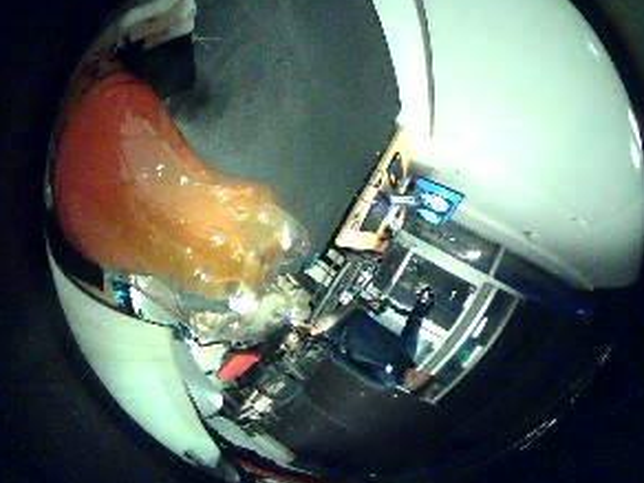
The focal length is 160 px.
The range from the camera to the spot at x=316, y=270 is 89.2 in.
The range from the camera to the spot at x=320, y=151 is 16.2 in.
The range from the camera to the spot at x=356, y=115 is 16.8 in.
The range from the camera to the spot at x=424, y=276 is 73.2 in.
